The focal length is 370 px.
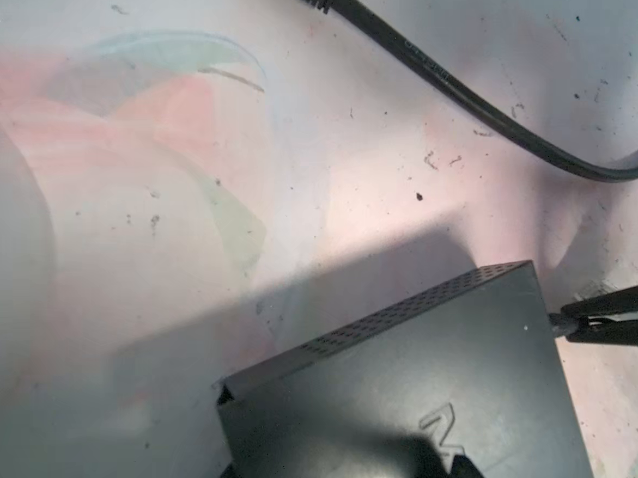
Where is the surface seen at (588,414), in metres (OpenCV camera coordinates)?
(0.118, 0.072, 0.147)

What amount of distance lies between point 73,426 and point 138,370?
1.7 cm

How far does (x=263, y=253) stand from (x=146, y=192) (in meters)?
0.034

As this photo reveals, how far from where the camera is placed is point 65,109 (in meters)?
0.099

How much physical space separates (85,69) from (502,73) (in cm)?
15.3

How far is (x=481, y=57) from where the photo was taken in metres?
0.154

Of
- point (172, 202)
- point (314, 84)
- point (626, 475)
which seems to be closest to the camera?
point (172, 202)

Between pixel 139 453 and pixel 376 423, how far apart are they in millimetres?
59

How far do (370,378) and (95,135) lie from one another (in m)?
0.090

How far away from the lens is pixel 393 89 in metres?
0.135

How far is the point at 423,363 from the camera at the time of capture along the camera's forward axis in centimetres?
9.1

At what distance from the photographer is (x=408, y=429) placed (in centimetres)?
8.7

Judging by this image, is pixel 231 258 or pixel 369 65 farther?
pixel 369 65

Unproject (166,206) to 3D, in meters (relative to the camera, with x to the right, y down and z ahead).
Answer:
(-0.041, -0.008, 0.103)

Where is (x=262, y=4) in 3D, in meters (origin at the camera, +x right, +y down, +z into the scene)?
(-0.017, -0.069, 0.122)

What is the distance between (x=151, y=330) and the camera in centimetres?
9.7

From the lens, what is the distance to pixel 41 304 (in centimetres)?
9.1

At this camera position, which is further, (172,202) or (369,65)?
(369,65)

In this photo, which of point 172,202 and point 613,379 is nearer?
point 172,202

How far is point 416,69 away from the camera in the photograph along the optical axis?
0.133 m

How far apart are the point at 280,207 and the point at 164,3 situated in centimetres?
6.2

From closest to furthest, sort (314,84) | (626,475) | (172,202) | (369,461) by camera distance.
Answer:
(369,461), (172,202), (314,84), (626,475)

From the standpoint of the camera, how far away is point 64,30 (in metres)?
0.102
